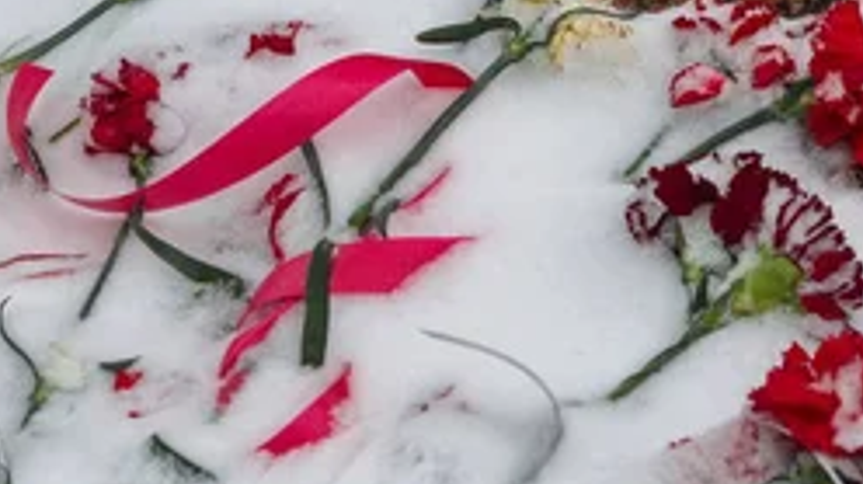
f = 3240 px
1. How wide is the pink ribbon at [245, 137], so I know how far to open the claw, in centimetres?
Approximately 2.2 centimetres.
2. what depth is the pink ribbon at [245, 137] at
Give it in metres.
About 1.258 metres from the camera.
